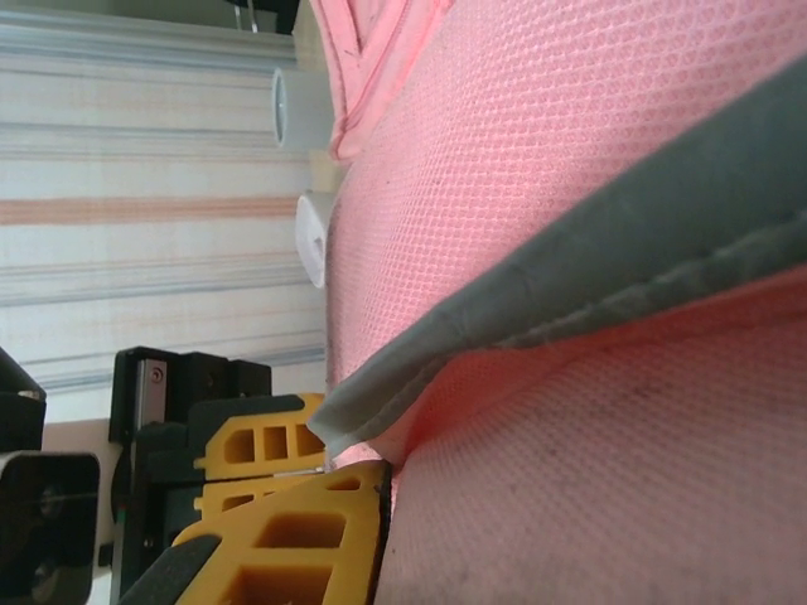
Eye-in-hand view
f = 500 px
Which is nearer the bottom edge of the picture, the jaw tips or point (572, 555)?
Point (572, 555) is closer to the bottom edge than the jaw tips.

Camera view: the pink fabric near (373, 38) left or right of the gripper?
Left, that's it.

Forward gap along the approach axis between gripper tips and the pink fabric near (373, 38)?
Something like 15.8 cm.

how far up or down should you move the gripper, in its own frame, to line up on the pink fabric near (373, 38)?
Move 7.7 cm up.

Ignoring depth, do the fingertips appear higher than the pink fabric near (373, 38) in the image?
No.

